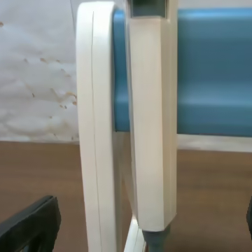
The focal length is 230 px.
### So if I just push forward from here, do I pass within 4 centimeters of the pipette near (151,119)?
yes

